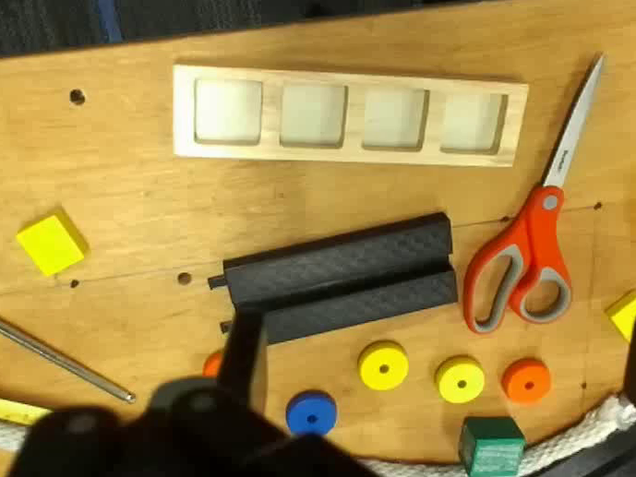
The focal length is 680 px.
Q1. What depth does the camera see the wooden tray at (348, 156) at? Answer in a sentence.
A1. Along the camera's viewing axis, the wooden tray at (348, 156) is 0.418 m out.

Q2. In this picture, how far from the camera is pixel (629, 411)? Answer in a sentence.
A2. The depth of pixel (629, 411) is 0.523 m.

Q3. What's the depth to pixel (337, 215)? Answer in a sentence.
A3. Seen from the camera, pixel (337, 215) lies at a depth of 0.447 m.

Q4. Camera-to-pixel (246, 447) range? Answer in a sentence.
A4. The picture puts pixel (246, 447) at a depth of 0.100 m.

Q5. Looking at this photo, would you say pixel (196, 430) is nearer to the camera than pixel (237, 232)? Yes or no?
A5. yes

